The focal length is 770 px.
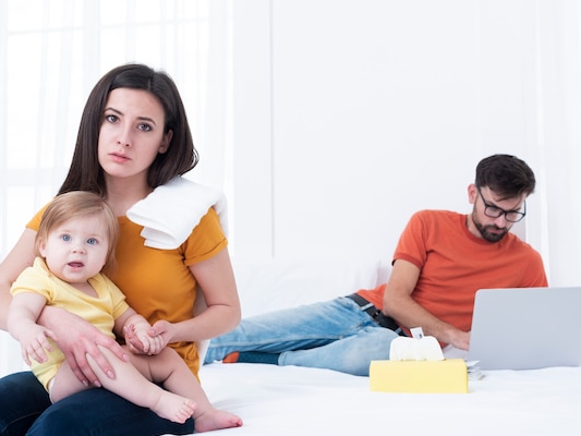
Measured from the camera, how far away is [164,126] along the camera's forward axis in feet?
5.81

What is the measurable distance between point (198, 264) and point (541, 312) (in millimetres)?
1033

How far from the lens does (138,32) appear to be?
357 centimetres

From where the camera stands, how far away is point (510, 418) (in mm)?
1450

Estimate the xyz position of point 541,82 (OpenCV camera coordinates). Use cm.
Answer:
(101, -55, 308)

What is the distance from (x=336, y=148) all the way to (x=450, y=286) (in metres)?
0.90

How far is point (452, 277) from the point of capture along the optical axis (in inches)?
107

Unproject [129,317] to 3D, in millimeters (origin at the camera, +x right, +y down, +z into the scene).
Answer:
(-331, 205, 1585)

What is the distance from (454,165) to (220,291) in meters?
1.73

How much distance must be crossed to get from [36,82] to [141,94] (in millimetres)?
2147

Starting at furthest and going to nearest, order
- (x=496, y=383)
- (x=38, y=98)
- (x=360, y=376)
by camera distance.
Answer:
(x=38, y=98) → (x=360, y=376) → (x=496, y=383)

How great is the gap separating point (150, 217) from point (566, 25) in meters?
2.16

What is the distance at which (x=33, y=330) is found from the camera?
1396 mm

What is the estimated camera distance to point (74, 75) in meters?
3.62

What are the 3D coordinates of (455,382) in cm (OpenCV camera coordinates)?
(39, 38, 179)

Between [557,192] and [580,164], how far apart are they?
141mm

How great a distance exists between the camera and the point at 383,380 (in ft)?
6.11

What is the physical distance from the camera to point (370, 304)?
8.91 feet

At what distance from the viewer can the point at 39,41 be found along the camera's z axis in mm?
3692

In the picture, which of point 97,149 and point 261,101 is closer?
point 97,149

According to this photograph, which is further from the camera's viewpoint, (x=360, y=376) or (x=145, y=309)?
(x=360, y=376)

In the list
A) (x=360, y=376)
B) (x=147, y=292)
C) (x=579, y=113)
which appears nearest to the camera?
(x=147, y=292)

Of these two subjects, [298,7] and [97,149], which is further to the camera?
[298,7]
